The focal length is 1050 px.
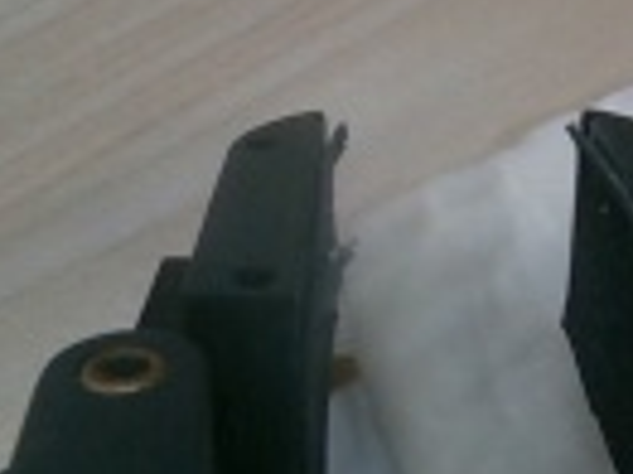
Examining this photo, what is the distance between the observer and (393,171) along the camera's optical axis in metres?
0.132

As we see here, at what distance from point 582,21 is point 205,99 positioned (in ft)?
0.183

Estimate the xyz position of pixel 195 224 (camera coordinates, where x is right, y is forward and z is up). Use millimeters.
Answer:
(-14, 125, 2)

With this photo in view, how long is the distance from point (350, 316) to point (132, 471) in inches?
1.64

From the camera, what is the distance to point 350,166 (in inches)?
5.16

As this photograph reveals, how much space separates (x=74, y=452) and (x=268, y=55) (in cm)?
8.1

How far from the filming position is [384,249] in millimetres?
106

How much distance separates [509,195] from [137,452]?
0.063 metres

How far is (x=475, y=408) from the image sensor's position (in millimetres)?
98

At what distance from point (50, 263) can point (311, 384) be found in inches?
1.98

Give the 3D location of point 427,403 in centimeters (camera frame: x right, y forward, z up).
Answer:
(1.0, 9.8, -1.5)

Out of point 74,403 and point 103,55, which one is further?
point 103,55

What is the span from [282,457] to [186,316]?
12 millimetres

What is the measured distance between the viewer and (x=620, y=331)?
3.36 inches

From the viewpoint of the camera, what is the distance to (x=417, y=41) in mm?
140

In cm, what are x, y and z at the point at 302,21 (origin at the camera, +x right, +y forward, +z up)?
(-0.2, 13.9, 2.9)

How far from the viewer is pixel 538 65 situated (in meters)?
0.142

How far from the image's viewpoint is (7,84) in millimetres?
128

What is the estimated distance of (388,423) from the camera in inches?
3.85
